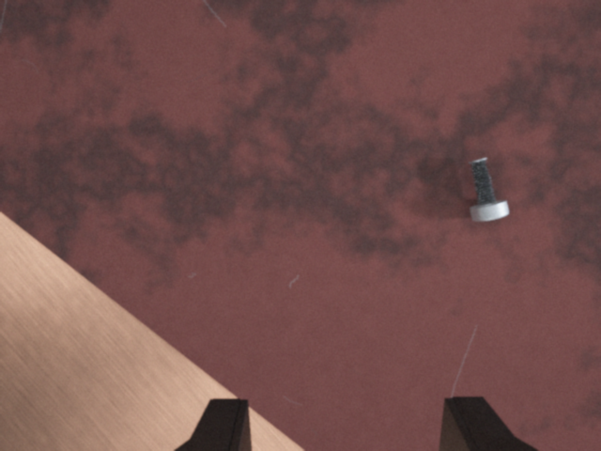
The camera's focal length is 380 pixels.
the bolt @ (x=485, y=195) camera depth ... 16.9 centimeters
depth at the spot at (x=443, y=231) ... 18.2 centimeters
estimated 3D distance, the bolt @ (x=485, y=195) to the spot at (x=596, y=199) ... 5.4 centimeters
sensor-to-spot at (x=54, y=104) distance ... 19.4 centimeters
